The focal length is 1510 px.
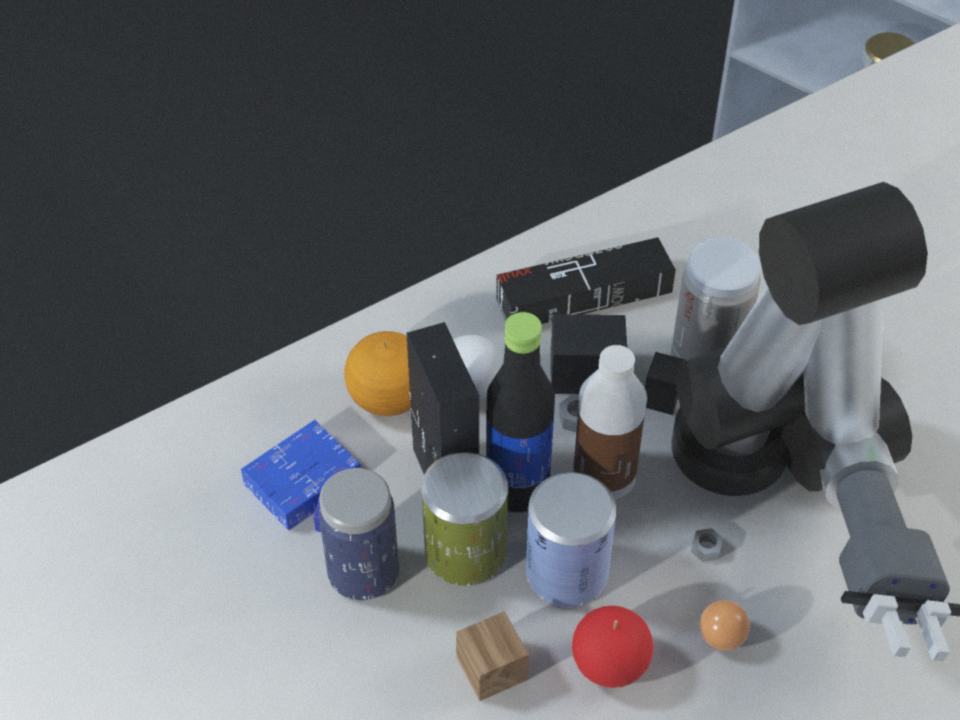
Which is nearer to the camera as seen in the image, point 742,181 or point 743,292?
point 743,292

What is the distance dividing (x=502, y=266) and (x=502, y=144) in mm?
1440

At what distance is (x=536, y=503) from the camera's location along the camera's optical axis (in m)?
1.28

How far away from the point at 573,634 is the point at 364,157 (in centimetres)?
183.7

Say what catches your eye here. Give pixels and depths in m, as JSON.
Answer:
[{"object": "block", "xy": [662, 383], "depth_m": 1.446}, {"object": "box", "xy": [440, 397], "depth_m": 1.271}]

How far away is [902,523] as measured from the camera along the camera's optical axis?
128.9 cm

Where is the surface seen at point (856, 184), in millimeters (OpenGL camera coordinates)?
(418, 195, -1681)

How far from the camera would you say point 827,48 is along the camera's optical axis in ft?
8.11

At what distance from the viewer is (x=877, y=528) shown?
1.26m

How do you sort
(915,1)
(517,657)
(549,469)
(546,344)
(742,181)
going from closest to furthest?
(517,657)
(549,469)
(546,344)
(742,181)
(915,1)

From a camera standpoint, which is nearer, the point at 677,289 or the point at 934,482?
the point at 934,482

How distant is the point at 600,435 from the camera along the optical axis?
1338 mm

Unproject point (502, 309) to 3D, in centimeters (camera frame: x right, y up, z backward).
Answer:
(2.3, 5.2, -155.5)

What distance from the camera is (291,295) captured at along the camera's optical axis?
2.75 m

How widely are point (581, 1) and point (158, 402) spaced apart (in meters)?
1.34

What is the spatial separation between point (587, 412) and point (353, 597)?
0.26 meters

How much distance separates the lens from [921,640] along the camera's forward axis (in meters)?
1.32

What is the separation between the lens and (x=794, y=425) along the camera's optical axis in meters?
1.38
